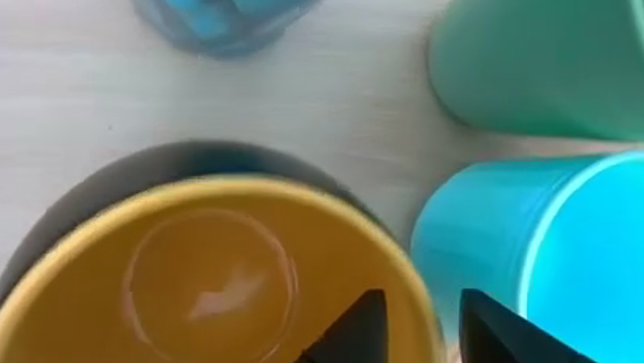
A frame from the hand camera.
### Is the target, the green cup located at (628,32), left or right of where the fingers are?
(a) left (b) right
(b)

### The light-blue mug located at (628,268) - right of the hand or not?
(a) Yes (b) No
(a)

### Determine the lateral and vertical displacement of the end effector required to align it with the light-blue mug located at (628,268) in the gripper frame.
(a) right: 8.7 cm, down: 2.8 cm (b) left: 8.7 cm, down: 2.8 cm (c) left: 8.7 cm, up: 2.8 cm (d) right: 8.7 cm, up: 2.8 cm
(a)

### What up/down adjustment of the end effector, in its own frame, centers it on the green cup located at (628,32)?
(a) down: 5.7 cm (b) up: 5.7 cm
(b)

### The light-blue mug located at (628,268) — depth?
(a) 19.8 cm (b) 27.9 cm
(a)

